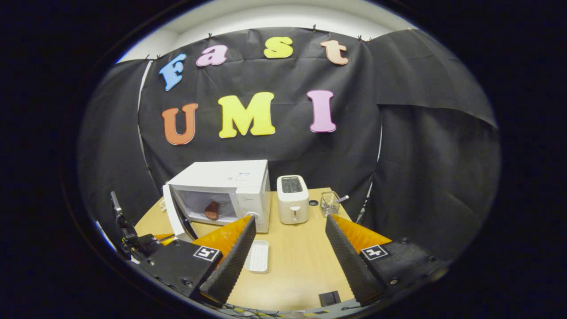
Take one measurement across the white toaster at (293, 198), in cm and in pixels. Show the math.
Real size ≈ 11.8 cm
Opposite edges: (278, 200), (308, 198)
Size in the image = √((308 − 278)² + (200 − 198)²) = 30 px
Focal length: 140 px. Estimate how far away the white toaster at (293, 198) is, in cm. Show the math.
Distance = focal length × real size / size in the image = 140 × 11.8 / 30 = 55.1 cm
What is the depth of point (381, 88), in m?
0.660
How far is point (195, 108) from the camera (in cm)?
73.5
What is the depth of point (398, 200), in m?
0.666
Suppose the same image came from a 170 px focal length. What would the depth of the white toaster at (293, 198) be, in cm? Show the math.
Distance = focal length × real size / size in the image = 170 × 11.8 / 30 = 66.9 cm
